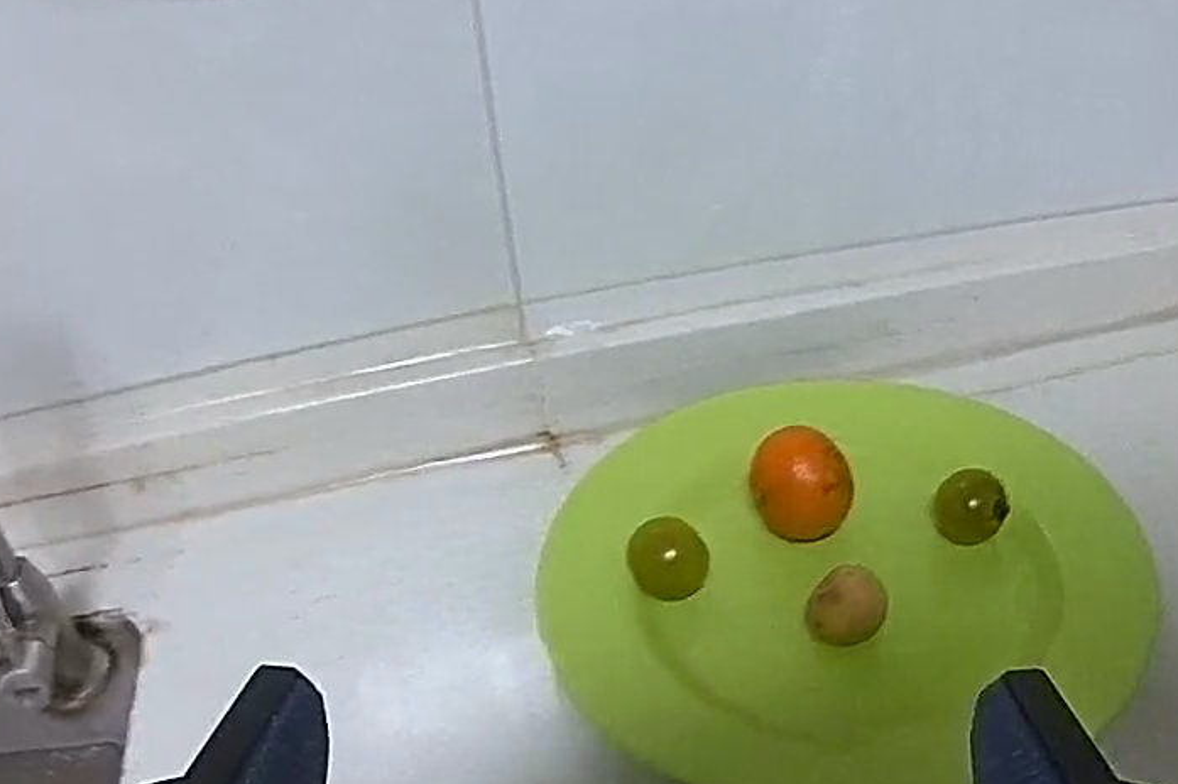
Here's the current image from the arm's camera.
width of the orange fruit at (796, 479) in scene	1.5in
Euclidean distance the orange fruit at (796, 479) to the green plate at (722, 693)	3.3in
